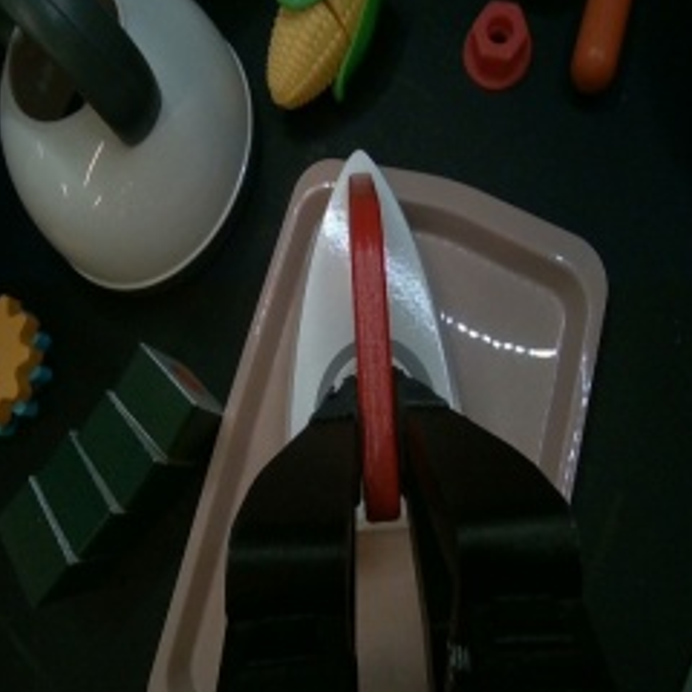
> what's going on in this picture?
a black gripper is over a pinkish tray with a white and red toy iron, surrounded by other things like a toy corn cob, a white rounded object with a dark handle and some dark green blocks on a black surface.
> distance the toy carrot at pixel (x=604, y=24) and the dark green ridged block at pixel (x=99, y=480)
Use centimeters. Don't use digits.
twenty-seven centimetres
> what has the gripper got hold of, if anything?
the red handle of the toy iron
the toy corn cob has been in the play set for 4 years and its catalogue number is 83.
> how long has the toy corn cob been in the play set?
4 years
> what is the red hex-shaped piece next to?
it's next to the orange carrot-like stick.
> Give me the depth of the white kettle at pixel (x=111, y=134). Use centimeters. Don't use digits.
nineteen centimetres
